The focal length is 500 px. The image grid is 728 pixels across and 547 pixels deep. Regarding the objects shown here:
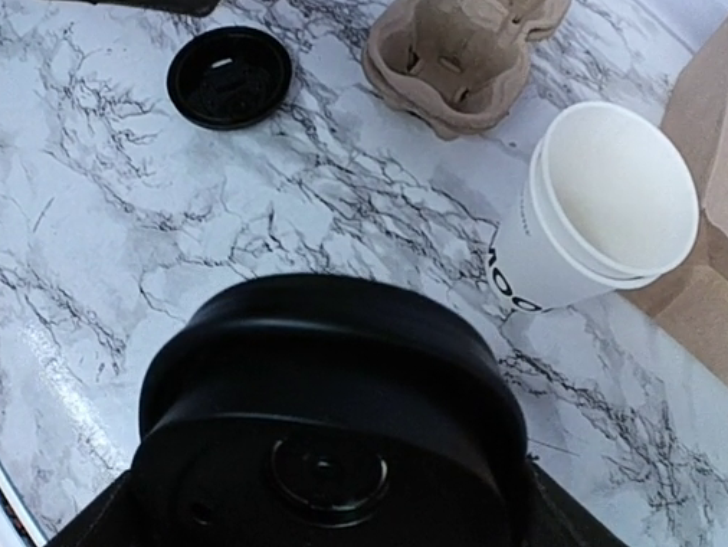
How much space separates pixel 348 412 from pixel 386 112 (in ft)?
1.030

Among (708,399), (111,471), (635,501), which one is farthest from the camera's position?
(708,399)

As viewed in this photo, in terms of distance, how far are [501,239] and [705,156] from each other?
0.138 metres

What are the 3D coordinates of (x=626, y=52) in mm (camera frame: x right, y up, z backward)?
(259, 208, -404)

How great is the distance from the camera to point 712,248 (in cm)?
23.7

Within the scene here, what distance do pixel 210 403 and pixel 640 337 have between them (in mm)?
334

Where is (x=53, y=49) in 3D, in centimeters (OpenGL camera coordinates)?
(-26.9, 19.5, -34.3)

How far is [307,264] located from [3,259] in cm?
21.9

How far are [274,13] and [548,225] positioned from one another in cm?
29.8

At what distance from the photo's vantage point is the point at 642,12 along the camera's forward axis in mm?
429

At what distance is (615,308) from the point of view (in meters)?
0.322

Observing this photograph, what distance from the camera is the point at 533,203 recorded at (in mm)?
219

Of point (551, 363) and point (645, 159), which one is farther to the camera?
point (551, 363)

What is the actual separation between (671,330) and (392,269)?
0.696 feet

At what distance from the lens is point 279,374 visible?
70mm

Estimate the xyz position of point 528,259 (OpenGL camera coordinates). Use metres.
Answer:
(0.084, 0.006, -0.243)

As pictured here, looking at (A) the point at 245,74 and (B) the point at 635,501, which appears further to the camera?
(A) the point at 245,74

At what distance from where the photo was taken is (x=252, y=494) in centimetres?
7.3

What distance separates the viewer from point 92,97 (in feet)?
1.087

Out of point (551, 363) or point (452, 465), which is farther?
point (551, 363)

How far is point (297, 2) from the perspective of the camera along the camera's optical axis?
377mm

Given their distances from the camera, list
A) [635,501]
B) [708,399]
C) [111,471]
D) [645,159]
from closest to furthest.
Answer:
[645,159], [111,471], [635,501], [708,399]

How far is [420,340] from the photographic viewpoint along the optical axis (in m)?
0.075
